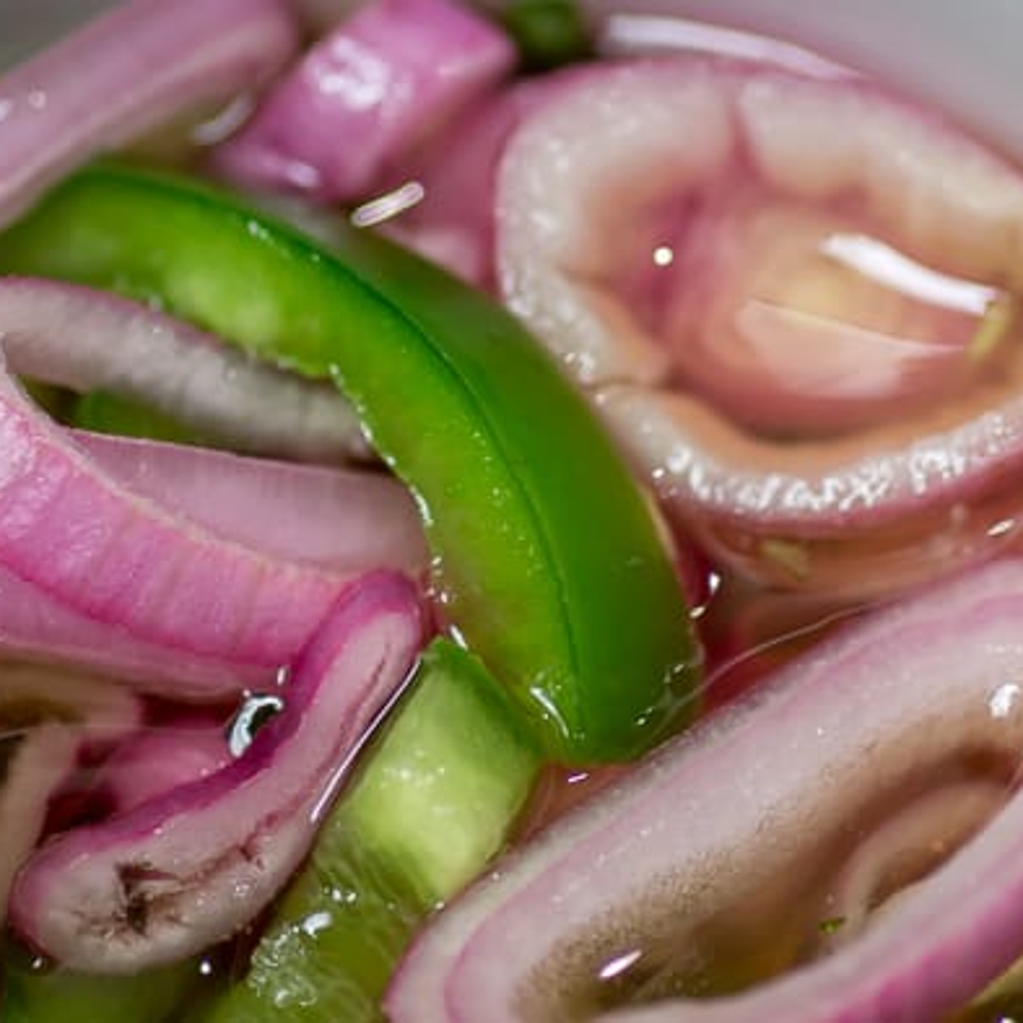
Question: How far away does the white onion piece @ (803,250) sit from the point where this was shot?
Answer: 161 mm

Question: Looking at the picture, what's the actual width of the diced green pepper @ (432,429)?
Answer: 9 mm

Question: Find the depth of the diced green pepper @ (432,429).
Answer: 145 mm

